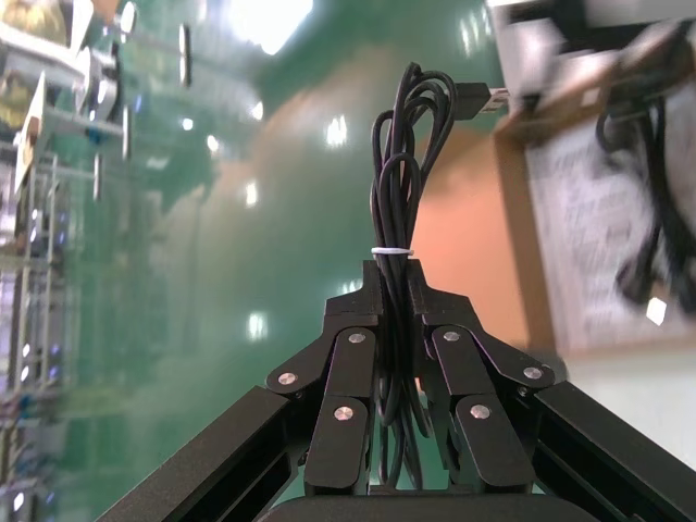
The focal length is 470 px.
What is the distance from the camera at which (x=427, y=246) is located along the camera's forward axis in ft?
1.826

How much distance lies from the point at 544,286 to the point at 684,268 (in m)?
0.125

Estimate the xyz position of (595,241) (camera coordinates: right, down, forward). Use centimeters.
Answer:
(24.1, -1.8, 45.4)

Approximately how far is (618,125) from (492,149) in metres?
0.120

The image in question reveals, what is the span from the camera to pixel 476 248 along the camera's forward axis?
0.501 m

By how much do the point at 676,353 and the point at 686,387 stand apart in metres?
0.028

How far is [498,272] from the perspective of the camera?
478mm

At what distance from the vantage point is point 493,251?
1.595ft

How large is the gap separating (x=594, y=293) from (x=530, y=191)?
129 mm

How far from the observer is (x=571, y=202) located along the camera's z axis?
0.477 m

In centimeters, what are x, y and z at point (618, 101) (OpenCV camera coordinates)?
(26.3, -15.5, 45.2)

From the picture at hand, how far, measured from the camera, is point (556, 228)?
19.16 inches

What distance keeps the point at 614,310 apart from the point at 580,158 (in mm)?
157

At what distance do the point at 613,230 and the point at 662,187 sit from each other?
0.177ft

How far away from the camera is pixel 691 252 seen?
1.287 ft

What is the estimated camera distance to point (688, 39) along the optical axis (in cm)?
41.1

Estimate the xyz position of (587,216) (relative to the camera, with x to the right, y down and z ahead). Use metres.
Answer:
(0.238, -0.044, 0.462)

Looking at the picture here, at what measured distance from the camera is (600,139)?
1.512ft
